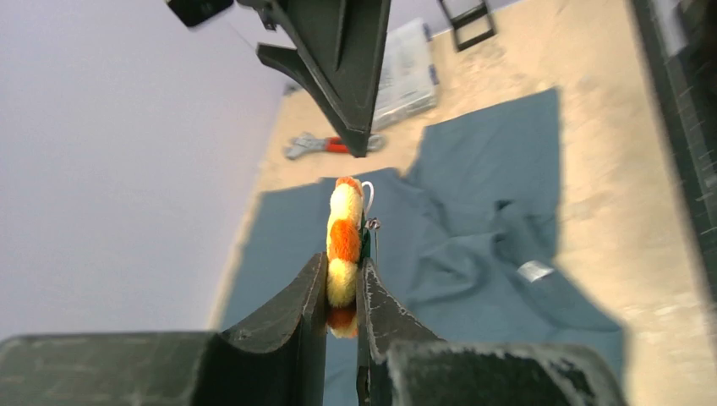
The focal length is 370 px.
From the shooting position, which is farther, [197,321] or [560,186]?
[197,321]

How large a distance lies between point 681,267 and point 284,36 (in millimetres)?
815

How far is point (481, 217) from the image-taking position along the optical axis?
0.463m

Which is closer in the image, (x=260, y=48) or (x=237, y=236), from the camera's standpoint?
(x=260, y=48)

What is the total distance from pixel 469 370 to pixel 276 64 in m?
0.300

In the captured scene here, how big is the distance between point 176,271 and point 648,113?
0.736 m

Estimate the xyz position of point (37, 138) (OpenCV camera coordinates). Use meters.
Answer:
(-0.454, -0.092, 0.503)

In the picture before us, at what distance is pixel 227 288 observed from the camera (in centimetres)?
68.5

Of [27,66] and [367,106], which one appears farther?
[27,66]

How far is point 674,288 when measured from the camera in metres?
0.335

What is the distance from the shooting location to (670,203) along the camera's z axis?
1.203 feet

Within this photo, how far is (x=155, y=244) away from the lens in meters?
0.619

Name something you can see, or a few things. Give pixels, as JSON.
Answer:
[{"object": "metal pin", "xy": [372, 225]}]

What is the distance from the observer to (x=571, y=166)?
43.9 centimetres

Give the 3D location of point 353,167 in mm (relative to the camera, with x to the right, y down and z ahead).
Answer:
(-18, -65, 650)

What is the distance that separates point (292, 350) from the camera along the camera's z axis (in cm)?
6.4

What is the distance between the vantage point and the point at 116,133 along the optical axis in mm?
588

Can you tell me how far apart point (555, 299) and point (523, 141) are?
21.7cm
